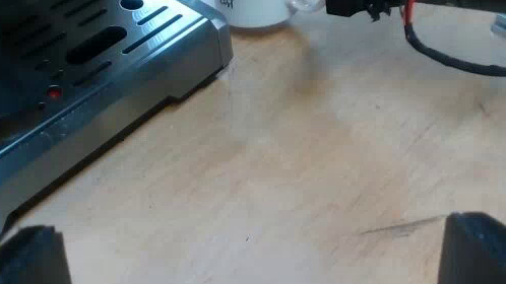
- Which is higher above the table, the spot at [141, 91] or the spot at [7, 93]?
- The spot at [7, 93]
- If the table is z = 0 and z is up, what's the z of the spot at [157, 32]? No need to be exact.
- Roughly 2 inches
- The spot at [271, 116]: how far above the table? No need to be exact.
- Roughly 0 inches
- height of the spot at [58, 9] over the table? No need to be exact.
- Roughly 2 inches
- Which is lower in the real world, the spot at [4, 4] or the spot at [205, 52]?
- The spot at [205, 52]
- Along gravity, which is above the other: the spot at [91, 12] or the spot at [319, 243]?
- The spot at [91, 12]
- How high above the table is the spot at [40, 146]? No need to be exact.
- Roughly 2 inches
